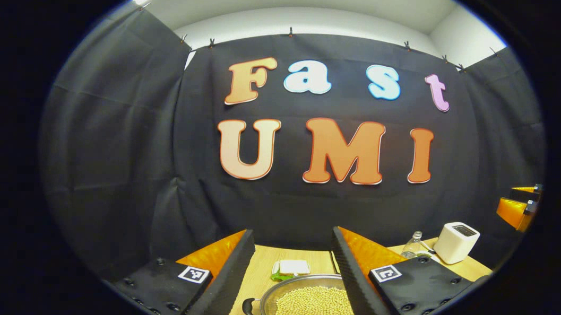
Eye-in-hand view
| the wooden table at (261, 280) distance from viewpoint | 18.6 inches |
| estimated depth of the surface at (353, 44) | 27.6 inches |
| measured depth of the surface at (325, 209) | 28.4 inches |
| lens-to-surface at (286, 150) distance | 28.6 inches |
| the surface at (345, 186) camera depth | 27.1 inches |
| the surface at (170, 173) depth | 29.3 inches |
